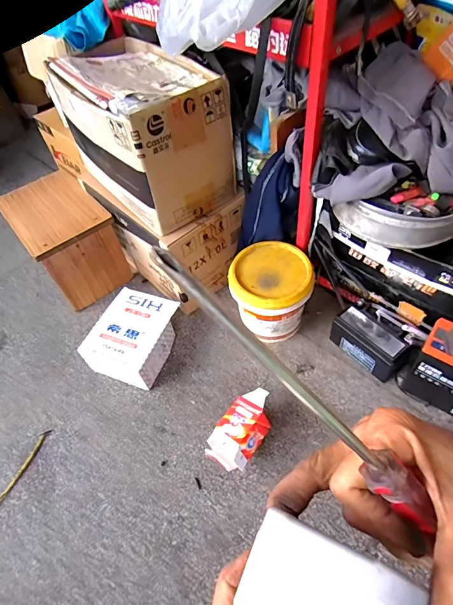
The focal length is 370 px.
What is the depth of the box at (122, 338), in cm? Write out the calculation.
Edges: (145, 293), (113, 379)
Real span ≈ 21.3 cm
Span in pixels = √((145 − 113)² + (379 − 293)²) = 92 px
Depth = focal length × real span / span in pixels = 370 × 21.3 / 92 = 85.7 cm
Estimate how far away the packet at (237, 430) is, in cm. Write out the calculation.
Edges: (267, 391), (218, 463)
Real span ≈ 16.9 cm
Span in pixels = √((267 − 218)² + (463 − 391)²) = 87 px
Depth = focal length × real span / span in pixels = 370 × 16.9 / 87 = 71.9 cm
